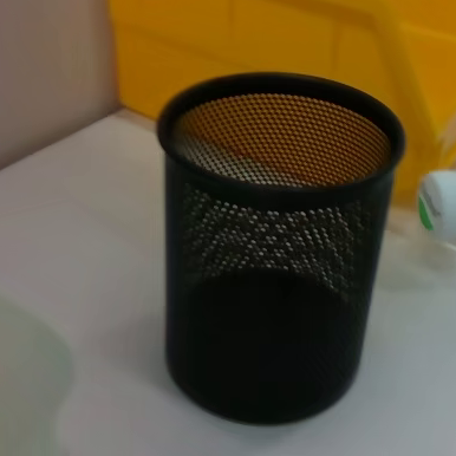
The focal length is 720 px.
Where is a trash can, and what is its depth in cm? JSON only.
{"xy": [281, 161], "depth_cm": 29.4}
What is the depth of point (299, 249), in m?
0.22
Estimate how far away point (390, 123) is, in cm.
24.8
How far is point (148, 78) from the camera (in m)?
0.44
